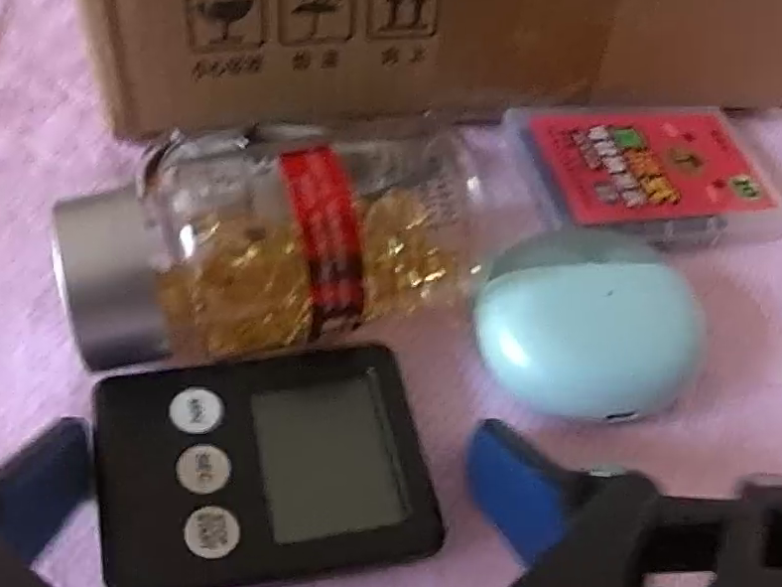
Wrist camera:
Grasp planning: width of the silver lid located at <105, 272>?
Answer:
Approximately 0.8 inches
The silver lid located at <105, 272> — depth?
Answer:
Approximately 5.6 inches
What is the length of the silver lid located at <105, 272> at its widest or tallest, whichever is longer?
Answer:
Approximately 1.4 inches
